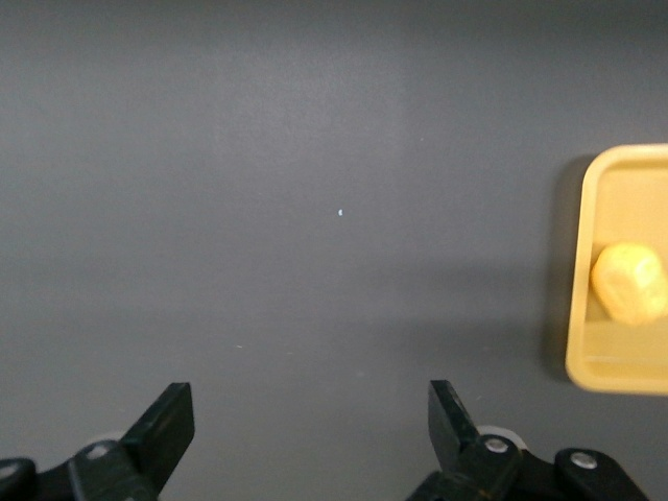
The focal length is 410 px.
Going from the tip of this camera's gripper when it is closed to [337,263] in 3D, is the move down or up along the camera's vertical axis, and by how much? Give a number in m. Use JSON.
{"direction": "up", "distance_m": 0.052}

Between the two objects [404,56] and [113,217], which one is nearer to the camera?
[404,56]

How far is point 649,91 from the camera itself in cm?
41.1

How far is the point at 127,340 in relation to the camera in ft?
1.792

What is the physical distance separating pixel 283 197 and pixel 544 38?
1.068 ft

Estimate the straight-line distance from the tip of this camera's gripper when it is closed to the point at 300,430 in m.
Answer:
0.413

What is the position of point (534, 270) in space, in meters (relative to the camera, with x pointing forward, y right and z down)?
(0.459, 0.225, 0.018)

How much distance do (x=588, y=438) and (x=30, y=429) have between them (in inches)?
30.27

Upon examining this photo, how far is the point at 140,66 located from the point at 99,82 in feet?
0.187

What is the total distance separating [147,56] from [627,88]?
0.528 m

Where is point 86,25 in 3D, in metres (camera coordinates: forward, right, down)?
(0.473, -0.296, -0.271)

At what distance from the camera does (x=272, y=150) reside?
1.549 feet

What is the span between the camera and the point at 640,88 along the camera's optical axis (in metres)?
0.411

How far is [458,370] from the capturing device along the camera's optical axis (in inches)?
19.41

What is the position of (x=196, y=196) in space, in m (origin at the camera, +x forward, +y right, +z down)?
(0.495, -0.172, -0.071)

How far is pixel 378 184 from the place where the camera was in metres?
0.463

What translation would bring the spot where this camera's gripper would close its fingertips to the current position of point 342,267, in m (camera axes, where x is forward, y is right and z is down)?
(0.323, 0.017, -0.047)

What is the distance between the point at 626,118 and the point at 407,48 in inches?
9.45

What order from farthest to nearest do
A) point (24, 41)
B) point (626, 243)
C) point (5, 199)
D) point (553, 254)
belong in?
point (5, 199) → point (24, 41) → point (553, 254) → point (626, 243)

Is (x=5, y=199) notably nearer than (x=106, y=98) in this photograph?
No

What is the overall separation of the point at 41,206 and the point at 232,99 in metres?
0.296

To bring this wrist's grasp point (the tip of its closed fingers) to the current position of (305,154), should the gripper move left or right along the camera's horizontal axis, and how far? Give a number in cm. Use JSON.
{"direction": "left", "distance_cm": 2.7}

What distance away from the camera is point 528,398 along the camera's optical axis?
48.8 centimetres

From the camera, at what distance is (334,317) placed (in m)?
0.501

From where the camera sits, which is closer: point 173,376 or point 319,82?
point 319,82

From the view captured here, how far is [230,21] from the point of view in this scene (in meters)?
0.451

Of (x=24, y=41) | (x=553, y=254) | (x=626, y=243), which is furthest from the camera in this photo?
(x=24, y=41)
